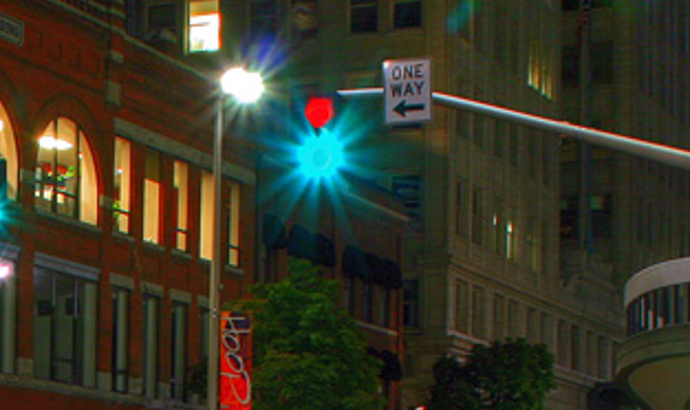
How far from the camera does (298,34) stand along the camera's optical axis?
8024 cm

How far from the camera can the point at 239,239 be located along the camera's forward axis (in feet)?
198

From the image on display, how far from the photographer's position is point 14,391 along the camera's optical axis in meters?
48.0

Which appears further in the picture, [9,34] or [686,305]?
[9,34]

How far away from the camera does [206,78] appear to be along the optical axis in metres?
58.5

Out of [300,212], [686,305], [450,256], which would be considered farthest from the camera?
[450,256]

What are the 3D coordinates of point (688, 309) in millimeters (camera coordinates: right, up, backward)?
(5063, -1553, -26705)

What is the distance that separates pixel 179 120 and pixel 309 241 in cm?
767

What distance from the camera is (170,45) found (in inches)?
2328

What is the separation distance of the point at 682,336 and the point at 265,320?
28.2m

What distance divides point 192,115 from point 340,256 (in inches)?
438

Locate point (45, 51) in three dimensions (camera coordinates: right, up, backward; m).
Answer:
(-8.53, 4.36, -50.74)

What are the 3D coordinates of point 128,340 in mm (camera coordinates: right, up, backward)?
(-6549, -4105, -53863)

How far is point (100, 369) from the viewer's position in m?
52.4

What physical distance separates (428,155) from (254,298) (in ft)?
85.4

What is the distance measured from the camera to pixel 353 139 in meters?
77.8

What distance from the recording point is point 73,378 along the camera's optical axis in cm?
5138

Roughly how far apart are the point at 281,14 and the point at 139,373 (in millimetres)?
29588

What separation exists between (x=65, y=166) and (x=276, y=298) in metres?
7.42

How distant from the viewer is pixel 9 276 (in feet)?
159

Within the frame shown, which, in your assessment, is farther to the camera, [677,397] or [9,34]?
[9,34]

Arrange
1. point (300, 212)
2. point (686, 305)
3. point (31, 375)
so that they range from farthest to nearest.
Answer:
point (300, 212) → point (31, 375) → point (686, 305)

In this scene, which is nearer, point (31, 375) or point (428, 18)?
point (31, 375)
